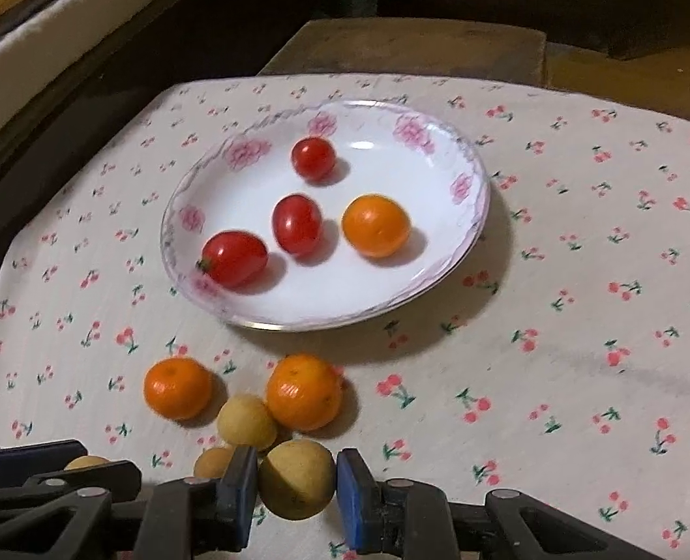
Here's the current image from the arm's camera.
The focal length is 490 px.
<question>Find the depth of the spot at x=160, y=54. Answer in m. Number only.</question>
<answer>0.473</answer>
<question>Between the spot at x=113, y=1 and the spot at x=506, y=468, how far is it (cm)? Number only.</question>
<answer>51.2</answer>
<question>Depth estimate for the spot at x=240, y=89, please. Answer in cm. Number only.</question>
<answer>42.5</answer>
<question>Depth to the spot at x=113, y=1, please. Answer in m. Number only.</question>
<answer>0.392</answer>
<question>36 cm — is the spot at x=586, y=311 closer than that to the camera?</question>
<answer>yes</answer>
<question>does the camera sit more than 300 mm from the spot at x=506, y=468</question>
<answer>no</answer>
